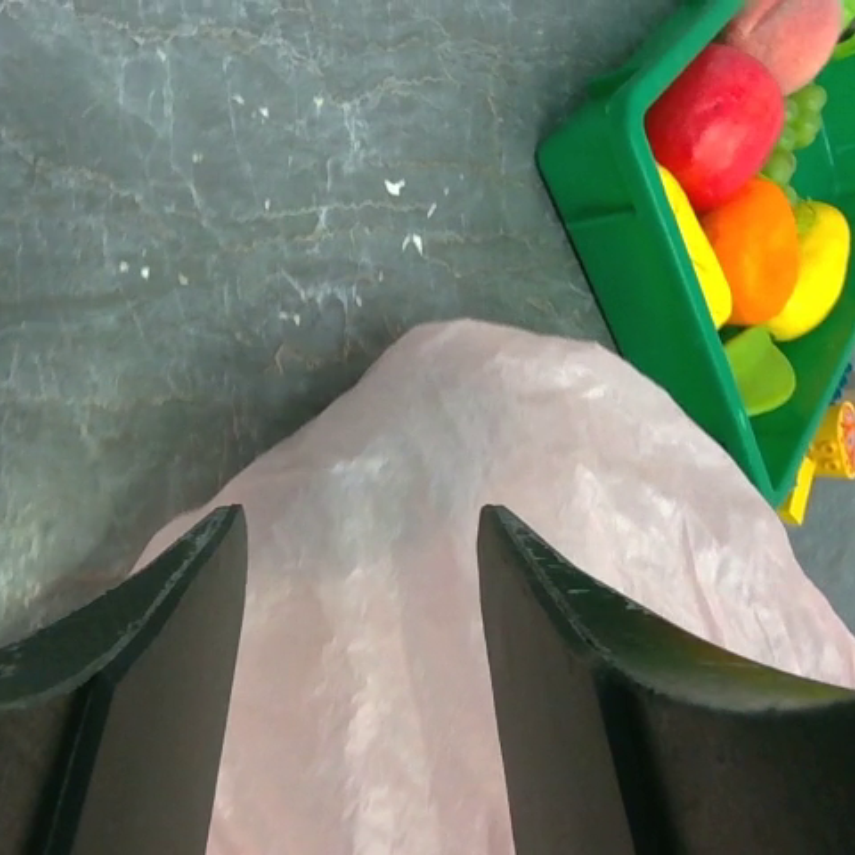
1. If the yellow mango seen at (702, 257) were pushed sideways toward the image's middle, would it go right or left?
left
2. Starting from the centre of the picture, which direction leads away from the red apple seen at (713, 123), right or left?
left
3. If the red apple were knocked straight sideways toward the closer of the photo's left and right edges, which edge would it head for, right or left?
right
